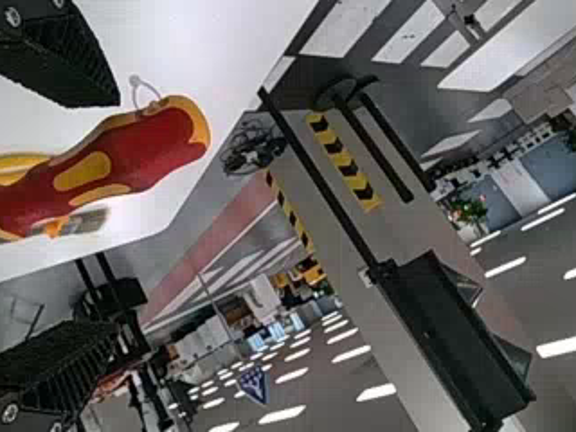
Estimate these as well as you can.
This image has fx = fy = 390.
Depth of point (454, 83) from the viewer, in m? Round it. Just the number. 1.21
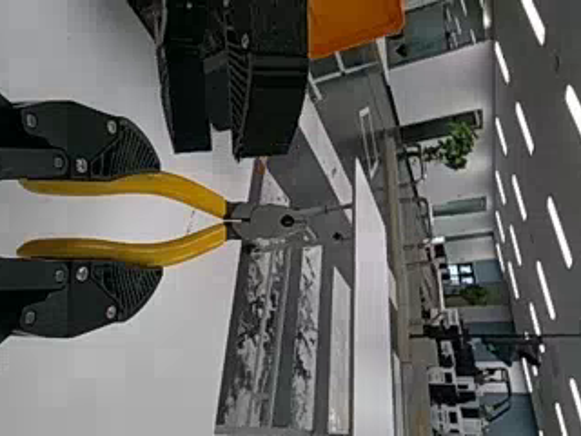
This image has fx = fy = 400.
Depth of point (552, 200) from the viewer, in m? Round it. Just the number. 6.46
